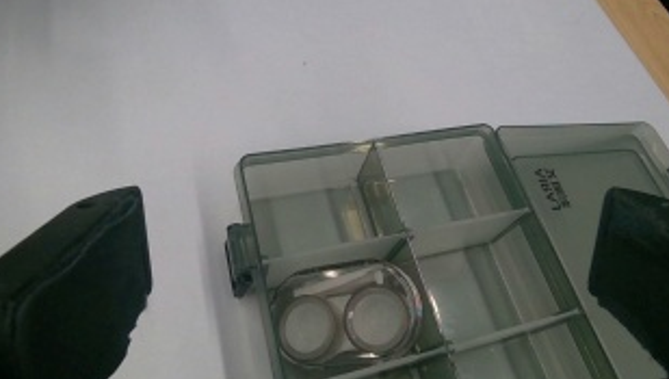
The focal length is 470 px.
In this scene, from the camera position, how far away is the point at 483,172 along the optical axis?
0.26 m

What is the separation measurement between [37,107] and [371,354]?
20.9 centimetres

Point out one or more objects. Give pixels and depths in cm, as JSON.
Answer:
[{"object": "box", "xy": [243, 193], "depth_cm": 19.9}]

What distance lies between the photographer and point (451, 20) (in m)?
0.34

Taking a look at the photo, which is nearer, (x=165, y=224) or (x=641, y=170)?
(x=165, y=224)

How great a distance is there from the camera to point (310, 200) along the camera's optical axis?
0.25 metres

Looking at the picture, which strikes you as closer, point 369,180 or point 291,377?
point 291,377

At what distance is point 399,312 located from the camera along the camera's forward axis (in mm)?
189

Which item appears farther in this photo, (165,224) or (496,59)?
(496,59)

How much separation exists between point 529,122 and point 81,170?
264mm

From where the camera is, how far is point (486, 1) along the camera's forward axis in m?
0.35

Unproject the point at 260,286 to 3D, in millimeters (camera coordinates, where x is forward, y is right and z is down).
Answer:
(183, -28, 38)

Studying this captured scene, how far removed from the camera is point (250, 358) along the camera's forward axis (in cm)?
20.7

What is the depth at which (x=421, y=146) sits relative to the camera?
0.23 meters

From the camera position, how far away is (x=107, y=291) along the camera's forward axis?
0.07m

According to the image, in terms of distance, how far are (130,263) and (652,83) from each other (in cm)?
38.6

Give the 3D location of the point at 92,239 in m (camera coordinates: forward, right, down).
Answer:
(0.071, -0.037, 0.008)

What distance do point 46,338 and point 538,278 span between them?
22.7 cm
